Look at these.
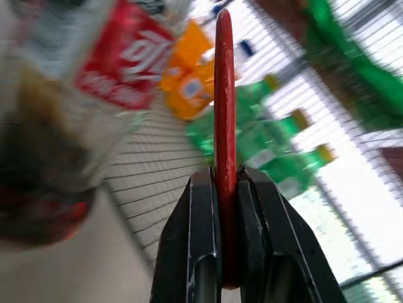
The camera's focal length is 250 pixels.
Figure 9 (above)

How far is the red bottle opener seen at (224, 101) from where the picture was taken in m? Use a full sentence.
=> The distance from the camera to the red bottle opener seen at (224, 101) is 0.081 meters.
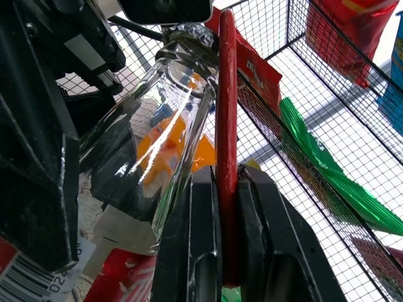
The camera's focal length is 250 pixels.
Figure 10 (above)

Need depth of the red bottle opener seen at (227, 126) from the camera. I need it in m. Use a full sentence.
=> From the lens, the red bottle opener seen at (227, 126) is about 0.076 meters away.
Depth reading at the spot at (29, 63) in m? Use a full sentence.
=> The camera depth at the spot at (29, 63) is 0.066 meters.
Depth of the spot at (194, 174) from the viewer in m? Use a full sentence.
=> The range from the camera to the spot at (194, 174) is 0.082 meters.
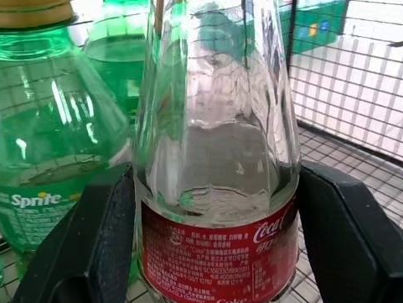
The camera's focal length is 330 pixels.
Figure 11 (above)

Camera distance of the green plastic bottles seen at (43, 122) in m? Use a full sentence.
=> The distance between the lens and the green plastic bottles seen at (43, 122) is 0.110 meters.
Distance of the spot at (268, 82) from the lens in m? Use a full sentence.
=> Seen from the camera, the spot at (268, 82) lies at a depth of 0.083 meters.
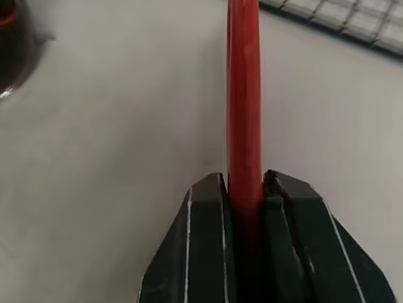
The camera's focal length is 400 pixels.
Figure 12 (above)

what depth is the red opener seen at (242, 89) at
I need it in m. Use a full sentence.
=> From where the picture was taken, the red opener seen at (242, 89) is about 0.074 meters away.
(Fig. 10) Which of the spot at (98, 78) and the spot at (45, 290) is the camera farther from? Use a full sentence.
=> Of the spot at (98, 78) and the spot at (45, 290), the more remote from the camera is the spot at (98, 78).
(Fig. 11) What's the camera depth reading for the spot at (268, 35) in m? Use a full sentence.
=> From where the picture was taken, the spot at (268, 35) is about 0.082 meters away.
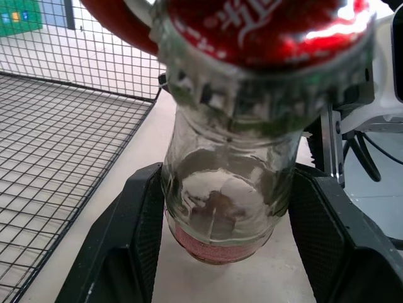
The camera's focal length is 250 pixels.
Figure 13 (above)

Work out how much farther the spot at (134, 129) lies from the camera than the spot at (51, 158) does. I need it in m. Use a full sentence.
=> Along the optical axis, the spot at (134, 129) is offset behind the spot at (51, 158) by 0.061 meters.
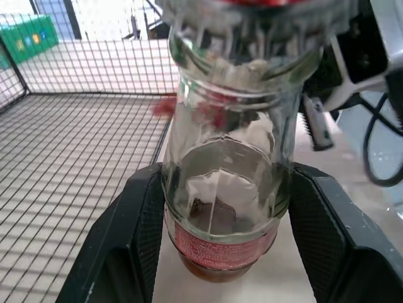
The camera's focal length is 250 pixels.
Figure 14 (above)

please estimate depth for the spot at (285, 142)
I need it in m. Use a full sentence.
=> The camera depth at the spot at (285, 142) is 0.074 meters.
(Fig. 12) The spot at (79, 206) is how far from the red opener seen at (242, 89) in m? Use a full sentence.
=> The vector from the red opener seen at (242, 89) to the spot at (79, 206) has a length of 0.068 meters.
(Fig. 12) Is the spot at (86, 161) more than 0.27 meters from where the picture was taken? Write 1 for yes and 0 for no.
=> 0
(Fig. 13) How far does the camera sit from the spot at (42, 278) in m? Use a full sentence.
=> The distance between the camera and the spot at (42, 278) comes out to 0.141 meters.
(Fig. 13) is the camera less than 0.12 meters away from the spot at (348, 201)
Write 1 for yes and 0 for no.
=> 1
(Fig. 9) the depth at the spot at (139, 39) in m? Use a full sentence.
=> Looking through the camera, the spot at (139, 39) is about 0.088 meters away.
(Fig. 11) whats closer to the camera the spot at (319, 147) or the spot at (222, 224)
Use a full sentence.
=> Of the spot at (319, 147) and the spot at (222, 224), the one in front from the camera's view is the spot at (222, 224).
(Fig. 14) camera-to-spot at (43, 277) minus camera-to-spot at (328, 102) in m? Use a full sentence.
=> The extra depth of the spot at (43, 277) over the spot at (328, 102) is 0.025 meters.
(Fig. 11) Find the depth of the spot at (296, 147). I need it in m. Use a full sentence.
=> Measured from the camera, the spot at (296, 147) is 0.088 meters away.
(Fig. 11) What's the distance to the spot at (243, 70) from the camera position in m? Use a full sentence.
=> The distance between the camera and the spot at (243, 70) comes out to 0.082 meters.
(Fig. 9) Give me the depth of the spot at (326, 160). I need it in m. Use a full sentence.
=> The spot at (326, 160) is at a depth of 0.322 meters.
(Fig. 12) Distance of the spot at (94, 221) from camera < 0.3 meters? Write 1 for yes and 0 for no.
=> 1
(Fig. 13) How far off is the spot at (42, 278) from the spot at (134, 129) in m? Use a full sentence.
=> Taking depth into account, the spot at (134, 129) and the spot at (42, 278) are 0.180 meters apart.
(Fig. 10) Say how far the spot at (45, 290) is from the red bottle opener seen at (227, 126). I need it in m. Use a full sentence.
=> In the real scene, the spot at (45, 290) and the red bottle opener seen at (227, 126) are separated by 0.070 meters, point to point.
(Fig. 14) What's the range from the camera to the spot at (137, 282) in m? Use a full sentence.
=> Along the camera's viewing axis, the spot at (137, 282) is 0.064 meters out.
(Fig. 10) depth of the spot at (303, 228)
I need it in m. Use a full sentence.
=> The estimated depth of the spot at (303, 228) from the camera is 0.063 meters.
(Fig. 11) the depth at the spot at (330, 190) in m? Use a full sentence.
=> The spot at (330, 190) lies at roughly 0.078 meters from the camera.
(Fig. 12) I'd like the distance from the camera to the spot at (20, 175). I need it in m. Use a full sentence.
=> The spot at (20, 175) is at a depth of 0.123 meters.
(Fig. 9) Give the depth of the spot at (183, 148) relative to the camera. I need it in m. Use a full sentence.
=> The distance between the lens and the spot at (183, 148) is 0.365 meters.
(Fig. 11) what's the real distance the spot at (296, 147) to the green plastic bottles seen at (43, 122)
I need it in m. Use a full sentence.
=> The distance of the spot at (296, 147) from the green plastic bottles seen at (43, 122) is about 0.082 meters.
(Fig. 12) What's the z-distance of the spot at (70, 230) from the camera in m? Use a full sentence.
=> The estimated depth of the spot at (70, 230) from the camera is 0.114 meters.
